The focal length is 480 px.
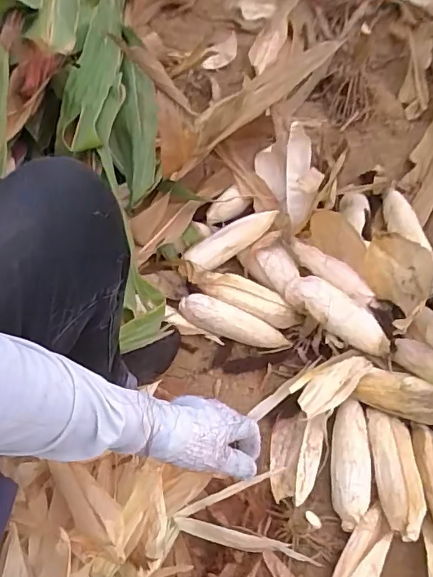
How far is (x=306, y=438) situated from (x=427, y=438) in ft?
0.61

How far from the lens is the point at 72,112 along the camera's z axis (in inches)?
37.03

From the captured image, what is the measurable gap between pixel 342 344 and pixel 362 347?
0.109ft

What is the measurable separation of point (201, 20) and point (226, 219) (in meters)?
0.61

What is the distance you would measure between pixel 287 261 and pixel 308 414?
11.28 inches

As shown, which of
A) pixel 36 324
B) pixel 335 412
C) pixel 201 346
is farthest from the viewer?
pixel 201 346

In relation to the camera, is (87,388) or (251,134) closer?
(87,388)

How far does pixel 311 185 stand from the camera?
90.5cm

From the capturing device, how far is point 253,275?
952 mm

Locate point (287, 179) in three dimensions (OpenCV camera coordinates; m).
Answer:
(0.127, -0.193, 0.983)

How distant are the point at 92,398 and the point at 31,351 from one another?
0.07 meters

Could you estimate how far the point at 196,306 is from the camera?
0.87 metres

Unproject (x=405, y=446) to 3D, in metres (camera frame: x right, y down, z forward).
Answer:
(0.303, 0.262, 0.786)

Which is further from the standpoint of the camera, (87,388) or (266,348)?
(266,348)

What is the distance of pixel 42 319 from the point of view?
1.395 ft

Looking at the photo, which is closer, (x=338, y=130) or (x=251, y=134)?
(x=251, y=134)

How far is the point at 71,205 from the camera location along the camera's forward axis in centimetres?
42.1

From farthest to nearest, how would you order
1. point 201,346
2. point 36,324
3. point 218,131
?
point 218,131 > point 201,346 > point 36,324

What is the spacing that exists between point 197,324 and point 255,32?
2.560 feet

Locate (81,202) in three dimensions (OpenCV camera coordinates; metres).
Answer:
(-0.118, -0.071, 0.426)

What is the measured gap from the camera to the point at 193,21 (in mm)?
1268

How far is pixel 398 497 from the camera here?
741mm

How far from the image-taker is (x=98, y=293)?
46.6 cm
